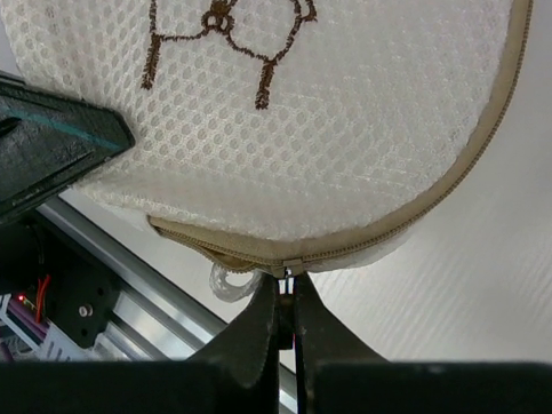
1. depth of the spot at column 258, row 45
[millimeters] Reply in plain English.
From the lens, the spot at column 258, row 45 is about 135 millimeters away.
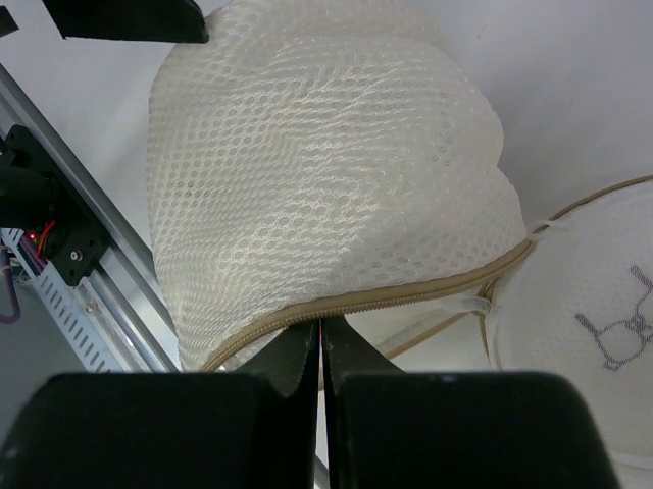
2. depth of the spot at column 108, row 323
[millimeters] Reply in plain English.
From the lens, the spot at column 108, row 323 is about 384 millimeters away.
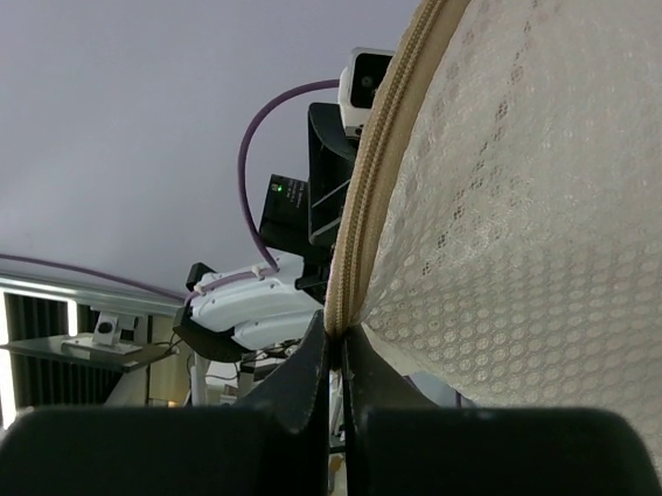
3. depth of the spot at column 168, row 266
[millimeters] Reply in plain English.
From the lens, the spot at column 168, row 266 is about 894 millimeters away.
